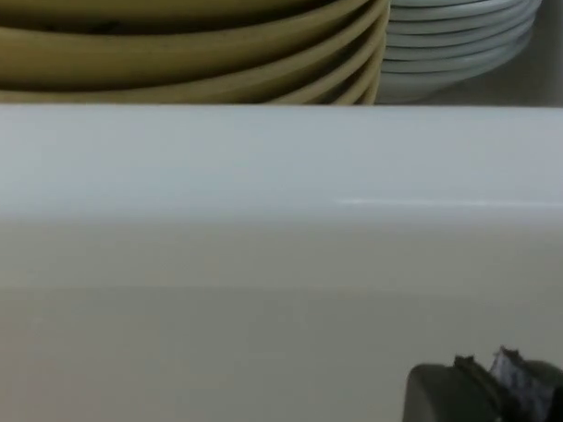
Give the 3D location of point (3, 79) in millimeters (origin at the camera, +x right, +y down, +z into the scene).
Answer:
(-62, -30, 182)

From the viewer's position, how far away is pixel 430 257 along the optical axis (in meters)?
0.138

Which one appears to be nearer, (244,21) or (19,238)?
(19,238)

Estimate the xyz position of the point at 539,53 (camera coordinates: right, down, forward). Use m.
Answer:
(0.124, -0.077, 0.431)

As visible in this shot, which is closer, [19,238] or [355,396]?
[19,238]

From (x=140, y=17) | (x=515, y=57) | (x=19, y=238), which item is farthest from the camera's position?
(x=515, y=57)

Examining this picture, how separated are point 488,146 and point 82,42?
3.40 inches

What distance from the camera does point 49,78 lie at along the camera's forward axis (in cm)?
18.4

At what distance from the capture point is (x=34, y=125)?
5.52 inches

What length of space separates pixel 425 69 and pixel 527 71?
0.243 feet

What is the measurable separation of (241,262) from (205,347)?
5.1 centimetres

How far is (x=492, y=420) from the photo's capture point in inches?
3.97

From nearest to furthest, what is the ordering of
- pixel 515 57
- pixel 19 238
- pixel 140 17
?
pixel 19 238 → pixel 140 17 → pixel 515 57

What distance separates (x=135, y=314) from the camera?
16.7 centimetres

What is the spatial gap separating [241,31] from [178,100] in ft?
0.070

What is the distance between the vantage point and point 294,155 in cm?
14.0

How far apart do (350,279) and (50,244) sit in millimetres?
49

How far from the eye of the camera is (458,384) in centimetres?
11.0

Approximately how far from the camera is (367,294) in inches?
5.61

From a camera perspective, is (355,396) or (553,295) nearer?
(553,295)

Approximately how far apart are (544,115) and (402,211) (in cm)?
3.6

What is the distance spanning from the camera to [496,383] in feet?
0.369

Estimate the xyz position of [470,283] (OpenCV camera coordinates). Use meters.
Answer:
(0.031, 0.012, 0.144)
